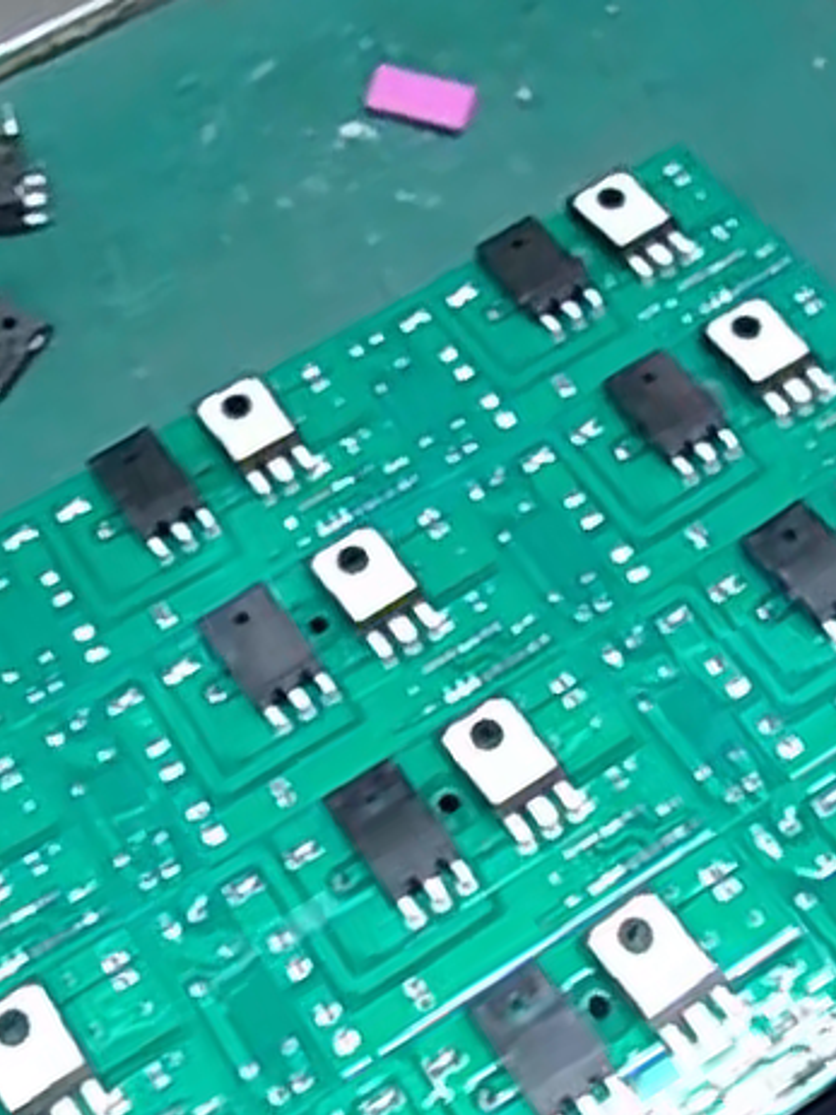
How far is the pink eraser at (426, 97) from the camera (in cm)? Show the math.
Edge pixels: (367, 85), (475, 112)
Real size ~ 2.7 cm
Apparent size = sqrt((475 - 367)**2 + (112 - 85)**2) = 111 px
Focal length ~ 1490 px
Depth = focal length * real size / apparent size = 1490 * 2.7 / 111 = 36.2 cm
